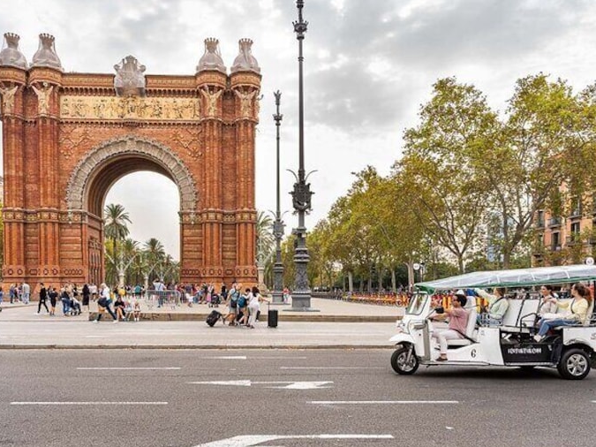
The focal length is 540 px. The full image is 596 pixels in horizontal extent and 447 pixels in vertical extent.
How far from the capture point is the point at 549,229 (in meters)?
56.9

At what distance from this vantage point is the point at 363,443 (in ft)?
20.7

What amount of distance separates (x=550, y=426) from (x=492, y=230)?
34.2m

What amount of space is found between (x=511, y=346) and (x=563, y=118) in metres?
19.5

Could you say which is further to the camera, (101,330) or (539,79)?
(539,79)

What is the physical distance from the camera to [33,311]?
29838 millimetres

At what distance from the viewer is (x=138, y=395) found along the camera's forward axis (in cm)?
870

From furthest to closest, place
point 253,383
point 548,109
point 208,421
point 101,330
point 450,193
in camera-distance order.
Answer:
point 450,193
point 548,109
point 101,330
point 253,383
point 208,421

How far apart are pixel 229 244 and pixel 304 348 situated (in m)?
27.8

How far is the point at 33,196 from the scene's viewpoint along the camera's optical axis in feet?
132

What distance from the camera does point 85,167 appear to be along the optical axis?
4087 cm

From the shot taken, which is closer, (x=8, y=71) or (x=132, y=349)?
(x=132, y=349)

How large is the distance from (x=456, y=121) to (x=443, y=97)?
4.89ft

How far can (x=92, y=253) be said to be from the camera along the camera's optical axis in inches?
1715

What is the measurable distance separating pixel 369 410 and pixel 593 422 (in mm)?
2991

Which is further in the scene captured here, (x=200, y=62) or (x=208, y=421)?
(x=200, y=62)

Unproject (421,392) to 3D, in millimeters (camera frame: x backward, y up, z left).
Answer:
(-8952, -2817, -2060)

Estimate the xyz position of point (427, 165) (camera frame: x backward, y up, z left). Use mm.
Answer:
(-30906, 3333, -7479)

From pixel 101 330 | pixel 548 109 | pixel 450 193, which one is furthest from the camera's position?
pixel 450 193

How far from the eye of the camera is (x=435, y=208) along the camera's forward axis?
1529 inches

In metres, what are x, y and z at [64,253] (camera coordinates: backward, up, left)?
(-40.43, -2.22, 17.60)

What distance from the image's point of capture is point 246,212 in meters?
41.1

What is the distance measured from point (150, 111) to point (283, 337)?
97.7 feet
